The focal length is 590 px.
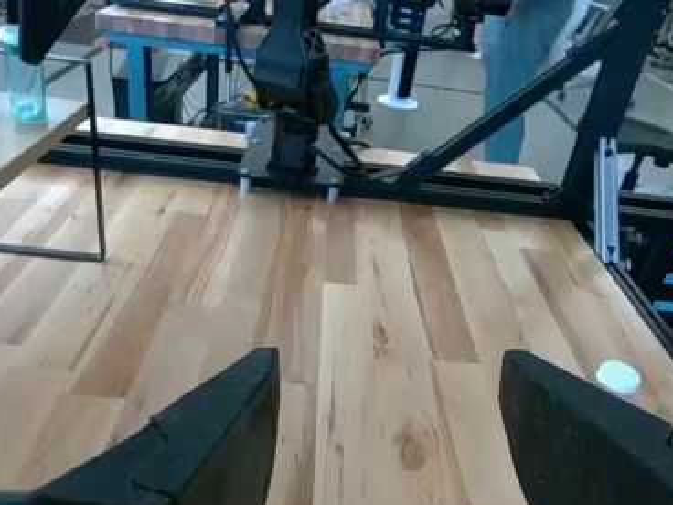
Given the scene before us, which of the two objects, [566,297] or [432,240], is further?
[432,240]

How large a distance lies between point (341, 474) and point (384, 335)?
154mm

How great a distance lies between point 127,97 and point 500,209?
4.674 ft

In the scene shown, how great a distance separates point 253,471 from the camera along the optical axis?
0.08 metres

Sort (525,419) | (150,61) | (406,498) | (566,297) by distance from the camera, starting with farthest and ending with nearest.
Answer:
(150,61) → (566,297) → (406,498) → (525,419)

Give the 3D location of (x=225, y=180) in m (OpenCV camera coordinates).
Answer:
(-0.137, -0.089, 0.742)

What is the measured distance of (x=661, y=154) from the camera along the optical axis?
2.06m

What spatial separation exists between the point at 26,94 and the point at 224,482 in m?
0.45

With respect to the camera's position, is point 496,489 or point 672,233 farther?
point 672,233

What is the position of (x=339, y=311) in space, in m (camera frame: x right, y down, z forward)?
(0.003, 0.054, 0.531)

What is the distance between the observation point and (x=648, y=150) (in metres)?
2.06

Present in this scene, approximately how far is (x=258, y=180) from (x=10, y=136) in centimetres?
34.3

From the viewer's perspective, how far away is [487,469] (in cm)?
39.0

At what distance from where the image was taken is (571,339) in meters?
0.53

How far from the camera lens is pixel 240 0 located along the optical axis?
5.762 ft

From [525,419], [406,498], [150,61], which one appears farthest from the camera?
[150,61]

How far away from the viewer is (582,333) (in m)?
0.54

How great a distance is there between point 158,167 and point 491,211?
1.383 feet

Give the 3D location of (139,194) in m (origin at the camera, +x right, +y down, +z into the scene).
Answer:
(-0.226, -0.066, 0.689)

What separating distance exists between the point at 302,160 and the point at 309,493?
456 millimetres

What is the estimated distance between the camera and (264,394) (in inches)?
3.39

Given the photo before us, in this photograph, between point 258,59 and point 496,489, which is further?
point 258,59

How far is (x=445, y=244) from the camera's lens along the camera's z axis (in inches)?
26.13
